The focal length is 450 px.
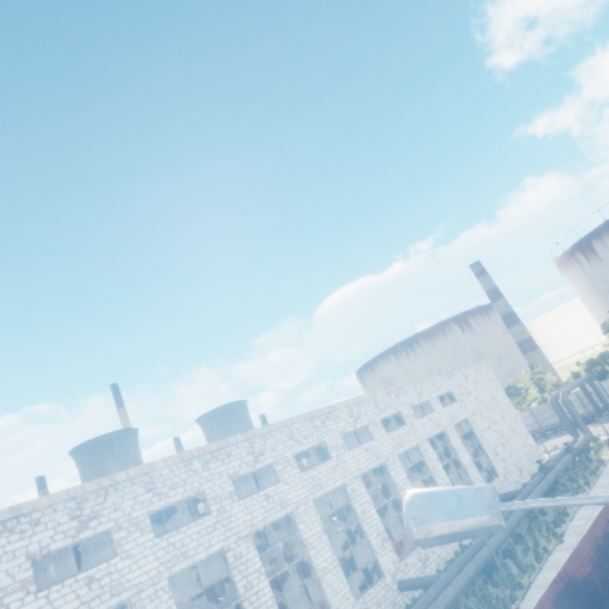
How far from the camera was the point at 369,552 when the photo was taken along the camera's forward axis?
25.6 meters

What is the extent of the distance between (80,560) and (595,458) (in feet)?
136

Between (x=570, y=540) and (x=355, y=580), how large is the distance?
12.2 metres

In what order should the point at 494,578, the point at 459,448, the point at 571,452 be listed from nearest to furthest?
the point at 494,578 → the point at 459,448 → the point at 571,452

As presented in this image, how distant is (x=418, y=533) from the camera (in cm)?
422

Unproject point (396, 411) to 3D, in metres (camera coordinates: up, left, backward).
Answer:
(-8.09, -6.46, -33.21)

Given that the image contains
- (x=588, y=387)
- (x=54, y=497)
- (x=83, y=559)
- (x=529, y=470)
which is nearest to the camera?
(x=54, y=497)

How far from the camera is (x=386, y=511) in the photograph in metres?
45.8

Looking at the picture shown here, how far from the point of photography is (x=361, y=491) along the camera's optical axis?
26.5 metres

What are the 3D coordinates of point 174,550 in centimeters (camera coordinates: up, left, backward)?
(-1020, 537, -1747)

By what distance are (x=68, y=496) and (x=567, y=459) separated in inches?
1454

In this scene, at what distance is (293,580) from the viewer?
35.6 m

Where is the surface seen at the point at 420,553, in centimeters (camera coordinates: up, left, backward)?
(-1507, -673, -2701)

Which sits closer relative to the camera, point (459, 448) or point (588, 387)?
point (459, 448)

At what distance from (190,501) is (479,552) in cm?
2360

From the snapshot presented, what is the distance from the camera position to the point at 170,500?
18.5 metres

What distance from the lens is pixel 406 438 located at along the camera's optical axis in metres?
32.3

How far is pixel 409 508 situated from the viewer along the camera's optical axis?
4379 mm

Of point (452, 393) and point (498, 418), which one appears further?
point (498, 418)

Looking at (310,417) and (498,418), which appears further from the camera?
(498,418)

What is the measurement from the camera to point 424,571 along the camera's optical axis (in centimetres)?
2642

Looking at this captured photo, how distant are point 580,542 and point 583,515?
16.8m

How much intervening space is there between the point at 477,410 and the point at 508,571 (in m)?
20.8
